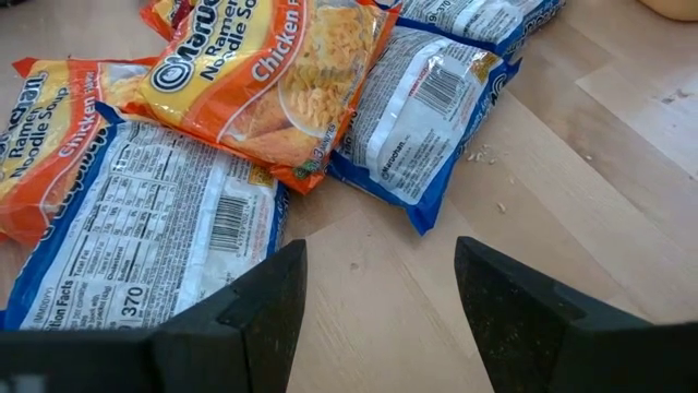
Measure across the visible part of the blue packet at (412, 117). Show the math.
Real size ≈ 7.1 cm
Edges: (363, 91), (465, 146)
Apparent size = √((465 - 363)² + (146 - 91)²) = 116 px
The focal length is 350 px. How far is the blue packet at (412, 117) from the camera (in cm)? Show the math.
Depth = focal length × real size / apparent size = 350 × 7.1 / 116 = 21.4 cm
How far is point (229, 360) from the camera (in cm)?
5.1
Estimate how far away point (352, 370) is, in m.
0.173
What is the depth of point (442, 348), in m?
0.175
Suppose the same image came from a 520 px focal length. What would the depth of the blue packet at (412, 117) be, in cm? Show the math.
Depth = focal length × real size / apparent size = 520 × 7.1 / 116 = 31.8 cm
